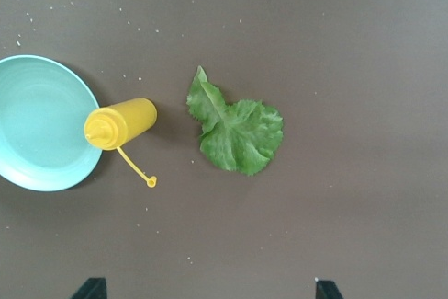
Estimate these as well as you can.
Assuming the lens faces north, is the yellow squeeze bottle seen at (121, 124) west or east of the green lettuce leaf?
Answer: West
A vertical partition drawn in the image halfway between the green lettuce leaf and the yellow squeeze bottle seen at (121, 124) splits the picture in two. Which part holds the yellow squeeze bottle seen at (121, 124): left or right?
Answer: Left
